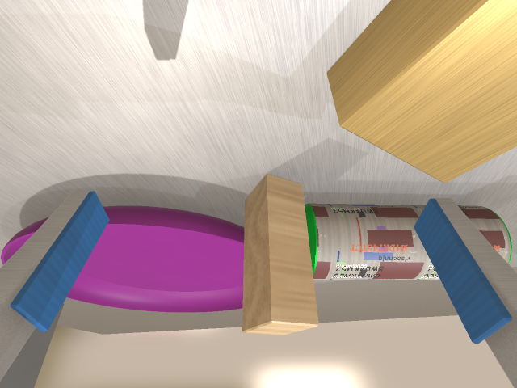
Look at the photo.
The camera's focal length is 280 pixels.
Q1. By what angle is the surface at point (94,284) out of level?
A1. 40°.

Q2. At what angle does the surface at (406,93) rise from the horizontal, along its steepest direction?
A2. 0°.

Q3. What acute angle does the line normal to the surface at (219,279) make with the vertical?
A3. 0°.

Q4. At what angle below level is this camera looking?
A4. 34°.

